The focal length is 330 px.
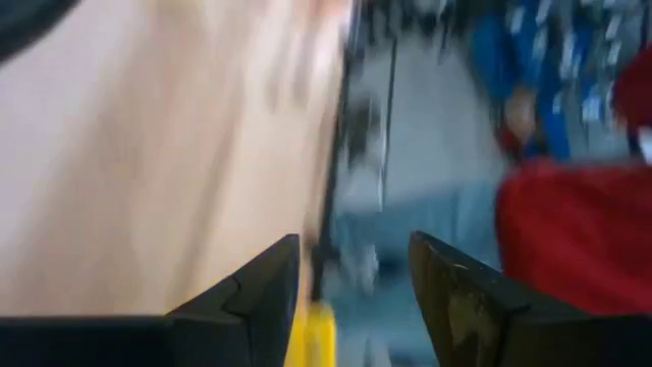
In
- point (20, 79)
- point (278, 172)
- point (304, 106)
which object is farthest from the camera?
point (304, 106)

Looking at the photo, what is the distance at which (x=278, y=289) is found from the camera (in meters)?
0.074

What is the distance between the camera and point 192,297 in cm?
25.3

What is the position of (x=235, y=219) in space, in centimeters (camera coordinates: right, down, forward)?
(-8.3, 3.0, 29.6)

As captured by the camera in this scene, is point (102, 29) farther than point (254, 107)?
No

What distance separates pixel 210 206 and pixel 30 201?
4.60 inches

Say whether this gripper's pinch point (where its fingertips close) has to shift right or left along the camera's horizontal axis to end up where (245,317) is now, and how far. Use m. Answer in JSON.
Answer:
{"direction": "left", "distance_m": 0.024}

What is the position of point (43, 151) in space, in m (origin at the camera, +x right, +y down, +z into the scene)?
(-0.170, -0.021, 0.194)

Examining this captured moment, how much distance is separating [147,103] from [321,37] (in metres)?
0.289

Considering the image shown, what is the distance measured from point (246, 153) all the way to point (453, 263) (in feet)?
0.883

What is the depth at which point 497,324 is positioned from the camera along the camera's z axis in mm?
60

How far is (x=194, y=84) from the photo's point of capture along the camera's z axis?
0.286 meters

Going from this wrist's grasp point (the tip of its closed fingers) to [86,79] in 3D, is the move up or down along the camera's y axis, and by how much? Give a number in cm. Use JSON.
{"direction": "up", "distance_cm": 9.1}

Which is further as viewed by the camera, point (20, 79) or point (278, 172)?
point (278, 172)

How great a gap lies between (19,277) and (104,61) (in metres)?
0.147

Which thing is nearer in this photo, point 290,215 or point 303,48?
point 290,215

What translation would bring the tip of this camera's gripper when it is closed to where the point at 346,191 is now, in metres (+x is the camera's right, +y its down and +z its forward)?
(0.014, -0.013, 0.327)

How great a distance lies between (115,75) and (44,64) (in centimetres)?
4.0

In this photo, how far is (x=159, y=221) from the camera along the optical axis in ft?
0.793

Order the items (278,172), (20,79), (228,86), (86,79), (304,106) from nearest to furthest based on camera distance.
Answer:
(20,79) → (86,79) → (228,86) → (278,172) → (304,106)

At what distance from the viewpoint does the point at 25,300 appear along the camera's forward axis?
0.581 feet

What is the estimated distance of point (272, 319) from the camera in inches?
2.73

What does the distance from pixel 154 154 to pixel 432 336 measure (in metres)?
0.234

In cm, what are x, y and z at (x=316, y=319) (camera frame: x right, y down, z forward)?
(-1.0, 11.1, 27.4)

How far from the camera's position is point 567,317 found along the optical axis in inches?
2.18

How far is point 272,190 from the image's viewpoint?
340mm

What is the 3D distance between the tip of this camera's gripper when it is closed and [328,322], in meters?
0.188
